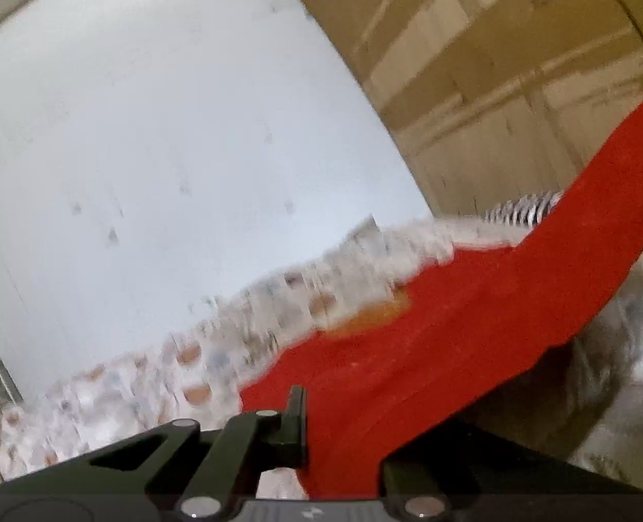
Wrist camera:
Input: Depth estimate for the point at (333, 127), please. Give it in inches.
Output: About 69.5 in
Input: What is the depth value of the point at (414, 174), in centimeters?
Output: About 179.7 cm
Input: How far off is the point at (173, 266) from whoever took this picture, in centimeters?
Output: About 161.8 cm
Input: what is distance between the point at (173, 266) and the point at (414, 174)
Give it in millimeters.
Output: About 1209 mm
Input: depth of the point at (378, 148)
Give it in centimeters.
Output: About 180.0 cm
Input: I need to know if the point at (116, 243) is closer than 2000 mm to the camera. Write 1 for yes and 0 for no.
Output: 1
